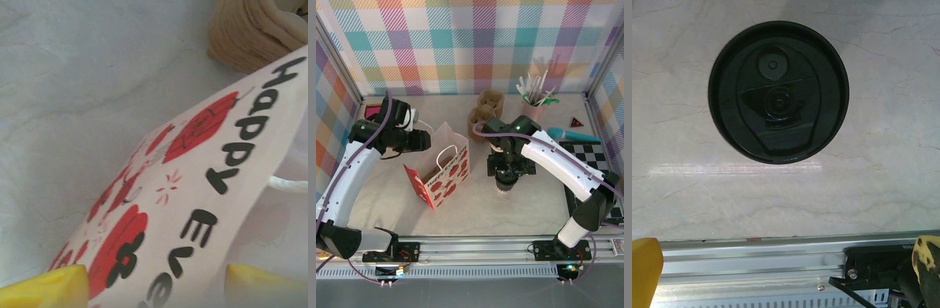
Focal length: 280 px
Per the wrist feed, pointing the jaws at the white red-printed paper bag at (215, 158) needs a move up.
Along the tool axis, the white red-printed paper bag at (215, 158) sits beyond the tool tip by 3.8 cm.
